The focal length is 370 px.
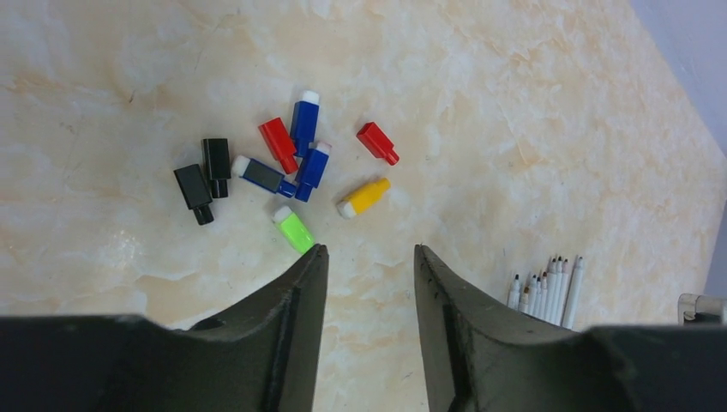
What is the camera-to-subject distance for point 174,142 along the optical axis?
203 mm

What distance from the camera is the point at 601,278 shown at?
44.7 cm

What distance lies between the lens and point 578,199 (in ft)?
1.340

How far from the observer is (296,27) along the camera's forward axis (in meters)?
0.233

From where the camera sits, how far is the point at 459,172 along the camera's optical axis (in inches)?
12.36

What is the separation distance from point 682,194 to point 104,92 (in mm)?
709

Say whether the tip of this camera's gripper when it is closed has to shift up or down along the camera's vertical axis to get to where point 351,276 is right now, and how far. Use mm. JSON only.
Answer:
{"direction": "down", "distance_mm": 31}

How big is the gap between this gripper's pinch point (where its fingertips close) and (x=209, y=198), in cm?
10.6

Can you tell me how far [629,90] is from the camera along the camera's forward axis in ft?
1.475

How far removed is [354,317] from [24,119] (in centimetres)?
21.7

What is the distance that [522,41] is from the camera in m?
0.342

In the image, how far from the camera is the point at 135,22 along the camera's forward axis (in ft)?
0.620

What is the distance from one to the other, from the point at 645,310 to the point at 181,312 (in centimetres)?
58.9

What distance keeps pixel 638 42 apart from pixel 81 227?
1.926 feet

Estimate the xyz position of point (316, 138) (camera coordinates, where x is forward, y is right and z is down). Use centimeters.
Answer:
(24.6, -3.5, -4.5)

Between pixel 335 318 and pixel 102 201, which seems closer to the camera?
pixel 102 201

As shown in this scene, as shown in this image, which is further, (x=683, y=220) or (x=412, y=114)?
(x=683, y=220)

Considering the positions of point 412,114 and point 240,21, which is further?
point 412,114

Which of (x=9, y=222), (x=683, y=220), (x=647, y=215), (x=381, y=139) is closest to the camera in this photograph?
(x=9, y=222)

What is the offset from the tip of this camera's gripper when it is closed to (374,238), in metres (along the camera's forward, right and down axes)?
(0.126, 0.003, 0.004)

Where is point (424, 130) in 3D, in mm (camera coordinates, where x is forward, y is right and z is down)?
(292, 43, -59)

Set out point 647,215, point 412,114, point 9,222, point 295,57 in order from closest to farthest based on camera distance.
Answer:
point 9,222
point 295,57
point 412,114
point 647,215

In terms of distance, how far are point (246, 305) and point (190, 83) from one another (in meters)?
0.165

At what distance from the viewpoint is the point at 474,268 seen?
331mm

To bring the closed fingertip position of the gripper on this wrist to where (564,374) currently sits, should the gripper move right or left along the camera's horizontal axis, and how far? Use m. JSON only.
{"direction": "right", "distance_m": 0.021}

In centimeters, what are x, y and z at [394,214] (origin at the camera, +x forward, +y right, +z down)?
(28.2, 1.9, 0.6)

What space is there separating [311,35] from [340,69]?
0.028 m
